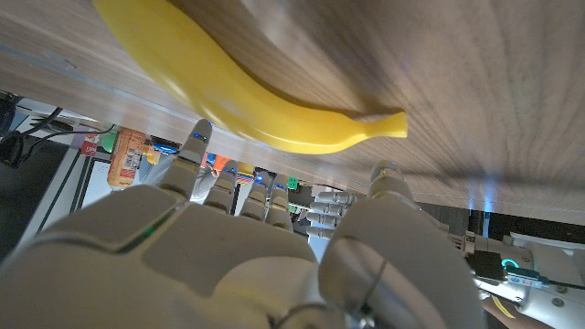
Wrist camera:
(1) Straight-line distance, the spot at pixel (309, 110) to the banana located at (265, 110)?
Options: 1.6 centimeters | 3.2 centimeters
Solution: 3.2 centimeters
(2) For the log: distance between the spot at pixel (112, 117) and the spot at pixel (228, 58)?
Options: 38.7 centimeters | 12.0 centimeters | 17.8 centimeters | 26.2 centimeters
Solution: 38.7 centimeters
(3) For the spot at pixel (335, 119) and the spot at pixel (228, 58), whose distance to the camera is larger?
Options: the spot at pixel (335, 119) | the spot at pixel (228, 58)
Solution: the spot at pixel (335, 119)
